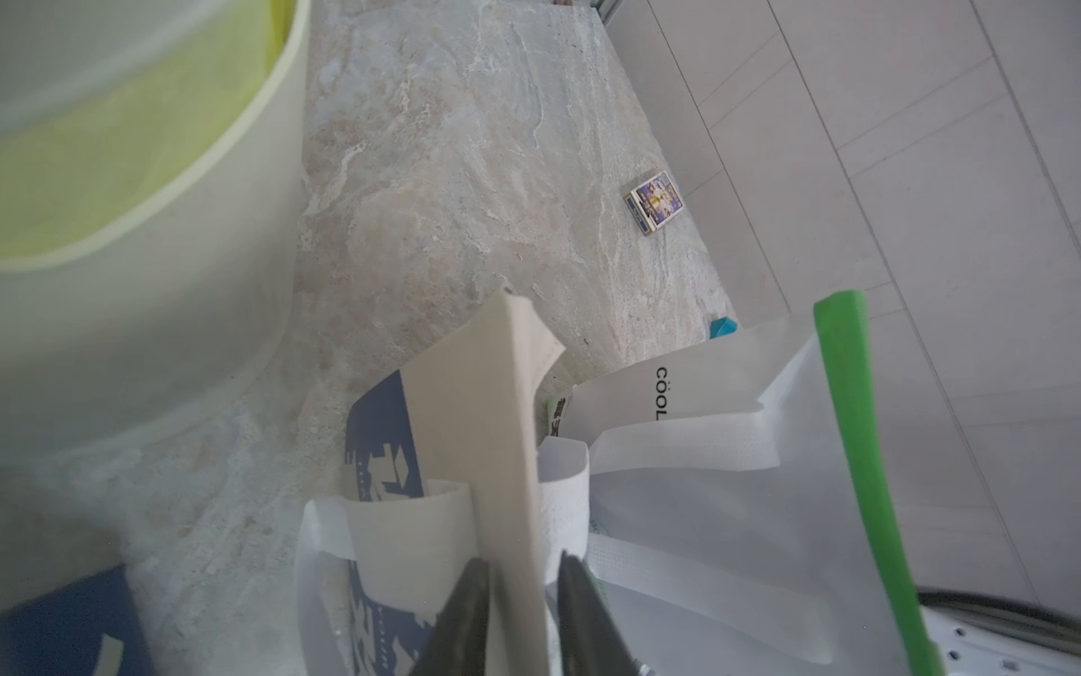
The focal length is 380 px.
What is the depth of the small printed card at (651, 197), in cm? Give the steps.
Real size ≈ 6.1 cm
Endpoints: (643, 183), (666, 222)
Apparent size = √((666 − 643)² + (222 − 183)²) = 45 px
Distance = focal length × real size ÷ apparent size = 380 × 6.1 ÷ 45 = 51.5 cm
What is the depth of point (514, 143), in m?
0.442
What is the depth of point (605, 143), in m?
0.525
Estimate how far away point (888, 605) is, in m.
0.146
